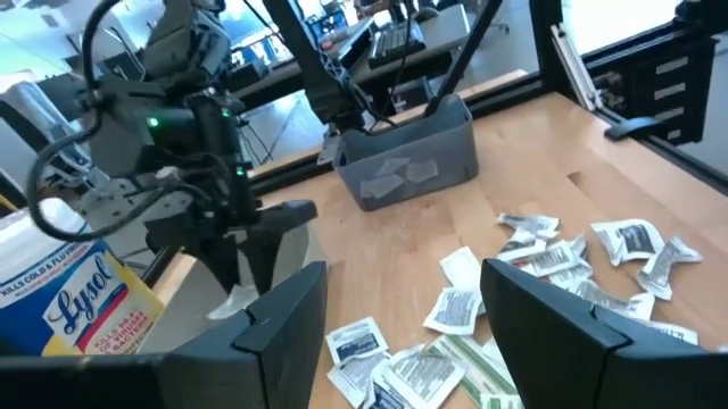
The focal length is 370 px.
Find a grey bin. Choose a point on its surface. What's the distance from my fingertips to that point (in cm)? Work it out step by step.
Where the fingertips would meet: at (401, 272), depth ≈ 11.0 cm
Grey bin: at (398, 165), depth ≈ 48.7 cm
Ahead = object depth - fingertip depth = 48.7 - 11.0 = 37.7 cm
Right of the fingertips ≈ 3.2 cm
Down from the fingertips ≈ -7.6 cm
Distance = √(ahead² + right² + down²) = √(37.7² + 3.2² + (-7.6)²) = 38.6 cm
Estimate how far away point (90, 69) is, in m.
0.27
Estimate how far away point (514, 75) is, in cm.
70.0
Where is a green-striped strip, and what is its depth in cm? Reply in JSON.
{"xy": [471, 353], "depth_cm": 28.3}
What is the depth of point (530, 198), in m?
0.41
